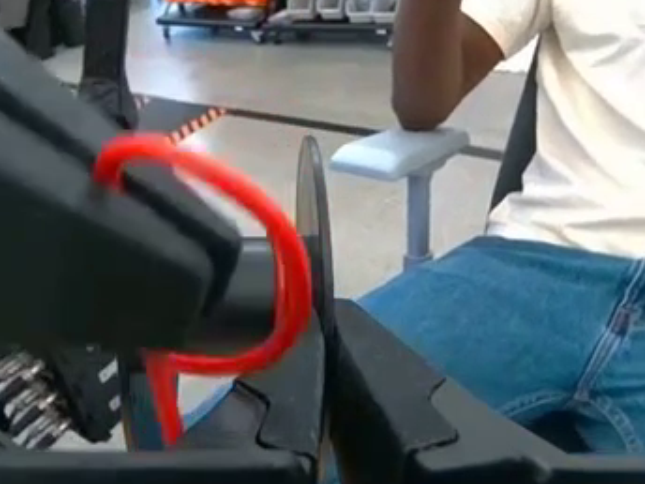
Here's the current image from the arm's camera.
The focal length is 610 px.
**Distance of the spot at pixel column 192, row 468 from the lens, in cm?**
3.4 centimeters

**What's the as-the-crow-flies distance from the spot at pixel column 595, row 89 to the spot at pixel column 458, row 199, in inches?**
49.8 inches

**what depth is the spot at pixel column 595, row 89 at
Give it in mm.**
757 millimeters

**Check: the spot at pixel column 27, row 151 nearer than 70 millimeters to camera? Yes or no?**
Yes

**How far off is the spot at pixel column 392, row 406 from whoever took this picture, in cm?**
6.9 centimeters

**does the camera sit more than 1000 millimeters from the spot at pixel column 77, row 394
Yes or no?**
No

